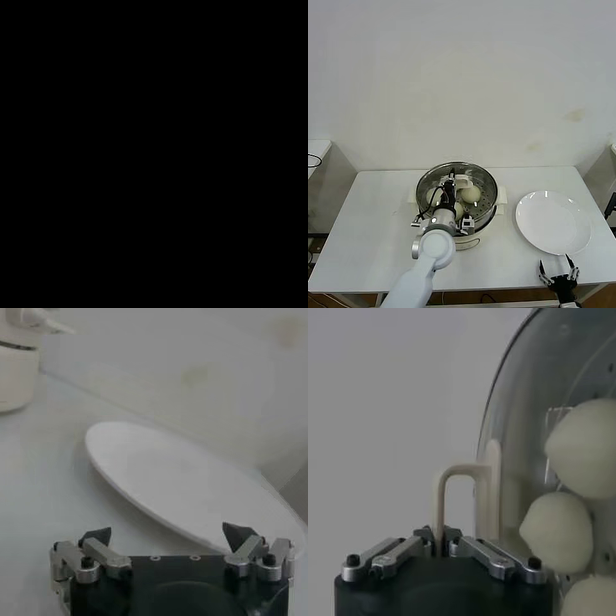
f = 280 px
The camera's distance to the spot at pixel column 460, row 328 is greater than its distance to the steamed baozi at pixel column 597, row 447 by 32 cm.
Of the two, the spot at pixel column 463, row 397 and the spot at pixel column 593, row 468, the farther is the spot at pixel column 463, row 397.
Measured from the camera, the farther of the spot at pixel column 390, row 493 and the spot at pixel column 541, row 523 is the spot at pixel column 390, row 493.
Seen from the camera, the spot at pixel column 443, row 327 lies at a depth of 52 cm.
The camera is separated from the spot at pixel column 402, row 427 by 52 cm.
